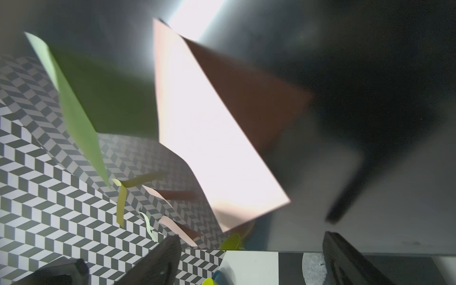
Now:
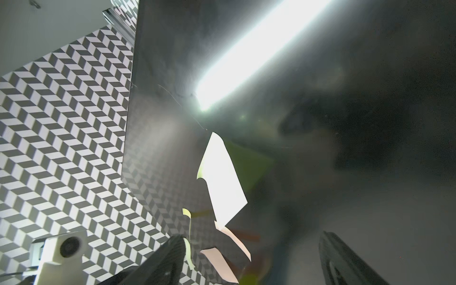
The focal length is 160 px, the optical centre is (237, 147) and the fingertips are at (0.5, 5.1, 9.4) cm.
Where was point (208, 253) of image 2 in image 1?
[166, 222]
